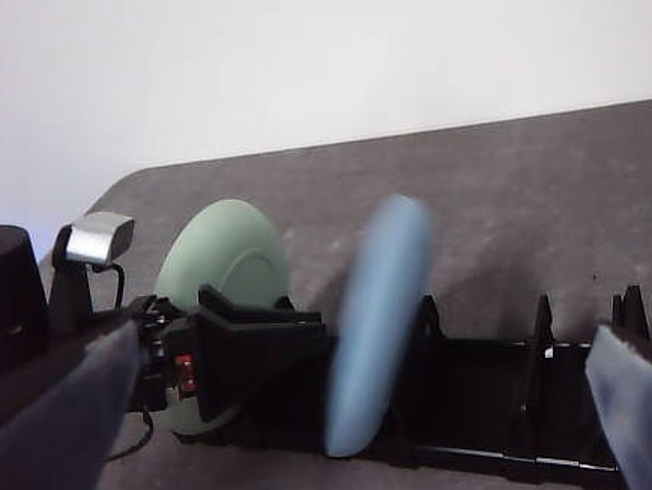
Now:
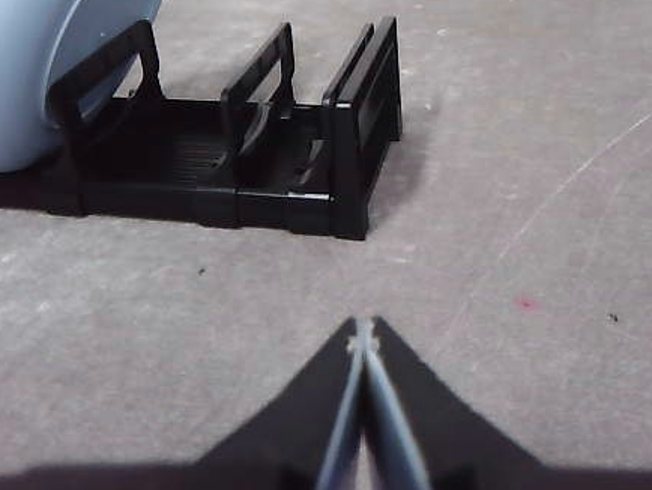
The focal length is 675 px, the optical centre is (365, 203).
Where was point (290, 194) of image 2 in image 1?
[581, 465]
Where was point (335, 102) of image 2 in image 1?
hidden
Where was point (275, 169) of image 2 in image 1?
[555, 417]
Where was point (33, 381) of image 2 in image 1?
out of view
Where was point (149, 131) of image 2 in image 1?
[441, 373]
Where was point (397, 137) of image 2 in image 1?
hidden
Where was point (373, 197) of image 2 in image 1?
hidden
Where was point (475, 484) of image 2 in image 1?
on the gripper
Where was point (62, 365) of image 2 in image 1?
out of view
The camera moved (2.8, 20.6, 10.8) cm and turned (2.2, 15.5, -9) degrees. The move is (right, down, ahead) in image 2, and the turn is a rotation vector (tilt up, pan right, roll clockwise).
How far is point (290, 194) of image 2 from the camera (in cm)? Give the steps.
In image 1: (581, 465)
Lens distortion: small
Corrected for the turn = (581, 465) rotated by (-2.2, -15.5, 9) degrees = (350, 500)
Disparity in y = 500 - 194 = 306 px
Pixels from centre = 500 - 203 = 297 px
Depth = (focal length * move down - pixels from centre * move ahead) / disparity = (675 * 20.6 - 297 * 10.8) / 306 = (13905 - 3207.6) / 306 = 10697.4 / 306 = 35.0 cm
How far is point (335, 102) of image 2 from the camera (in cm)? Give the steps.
In image 1: hidden, so can't triangulate
Estimated depth ~ 31.3 cm
